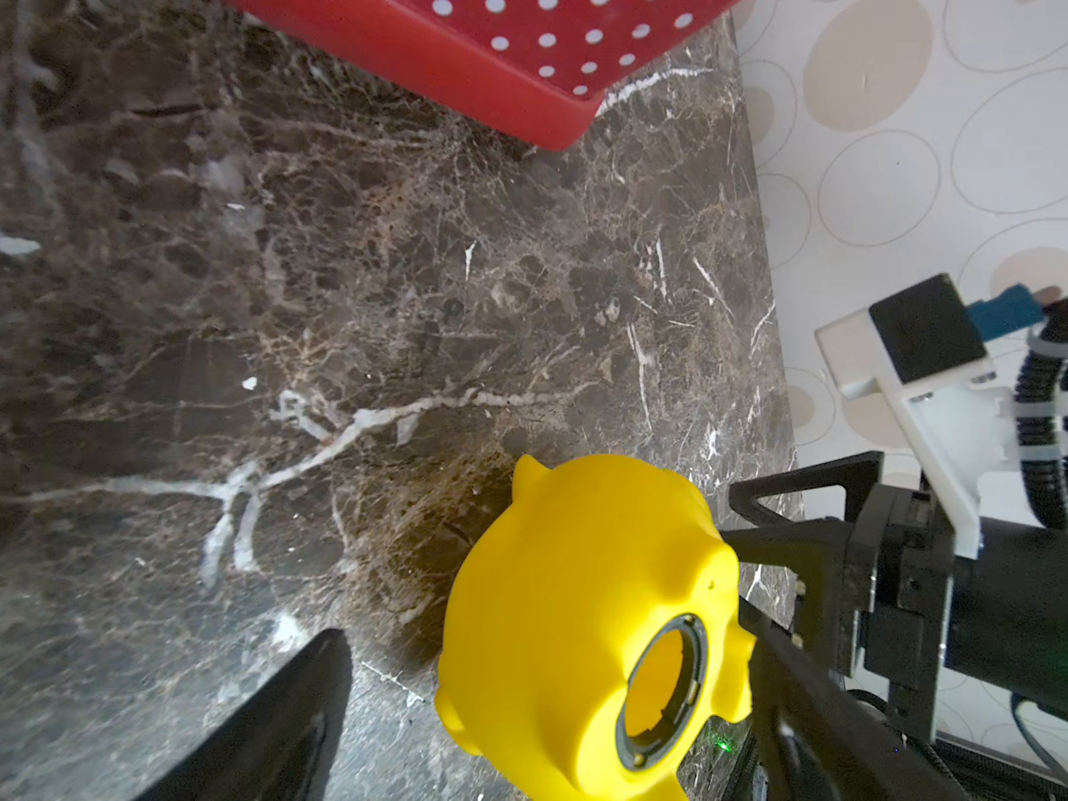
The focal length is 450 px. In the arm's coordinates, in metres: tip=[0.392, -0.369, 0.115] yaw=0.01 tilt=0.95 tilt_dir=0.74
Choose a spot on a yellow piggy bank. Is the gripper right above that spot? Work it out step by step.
Yellow piggy bank: pixel (597, 643)
Going straight down, the gripper lands at: (352, 569)
Error right in the picture ≈ 0.025 m
Error up in the picture ≈ -0.007 m
Picture right, in the arm's axes = (cos(yaw), sin(yaw)) = (cos(0.01), sin(0.01)) = (1.000, 0.010)
Picture up, in the arm's axes = (-sin(yaw), cos(yaw)) = (-0.010, 1.000)
Move = error right × picture right + error up × picture up = 0.025 × (1.000, 0.010) + (-0.007) × (-0.010, 1.000) = (0.025, -0.007) m
Target = tip + move = (0.392, -0.369) + (0.025, -0.007) = (0.417, -0.376) m
Length of the move = √(0.025² + (-0.007)²) = 0.026 m
Lined up (within 0.02 m)? 0.026 ≥ 0.02, so no
